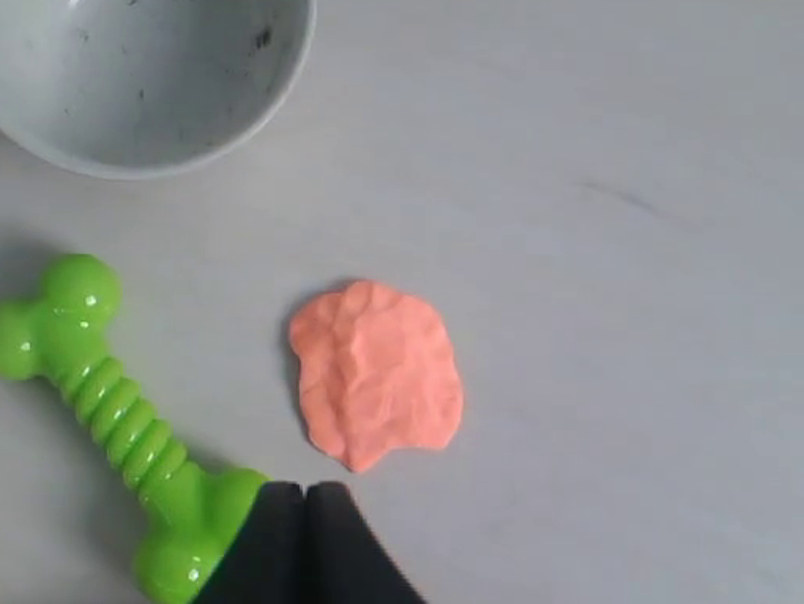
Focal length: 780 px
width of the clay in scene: 0.062 meters
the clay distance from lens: 0.299 meters
